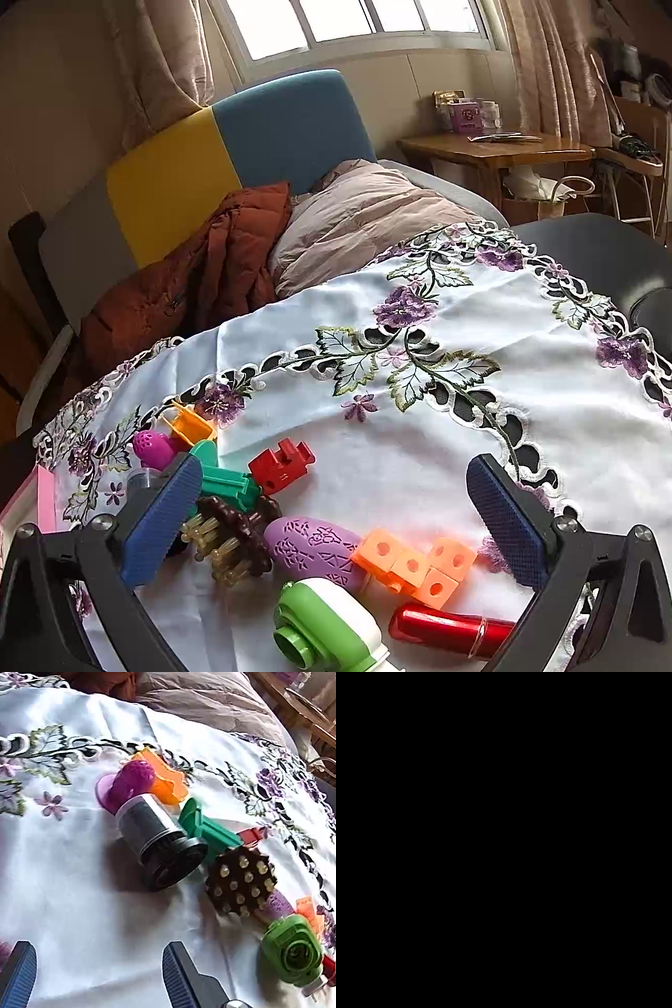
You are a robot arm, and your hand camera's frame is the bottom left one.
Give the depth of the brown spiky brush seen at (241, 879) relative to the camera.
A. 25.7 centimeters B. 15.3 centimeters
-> A. 25.7 centimeters
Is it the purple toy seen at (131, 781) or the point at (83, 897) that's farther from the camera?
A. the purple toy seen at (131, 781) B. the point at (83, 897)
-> A. the purple toy seen at (131, 781)
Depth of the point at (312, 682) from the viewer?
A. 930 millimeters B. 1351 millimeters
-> B. 1351 millimeters
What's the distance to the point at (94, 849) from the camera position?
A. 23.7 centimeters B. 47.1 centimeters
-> A. 23.7 centimeters
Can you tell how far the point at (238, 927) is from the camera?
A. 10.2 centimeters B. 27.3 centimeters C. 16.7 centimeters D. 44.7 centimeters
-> B. 27.3 centimeters
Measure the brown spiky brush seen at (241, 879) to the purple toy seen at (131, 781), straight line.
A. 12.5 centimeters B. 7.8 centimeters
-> A. 12.5 centimeters
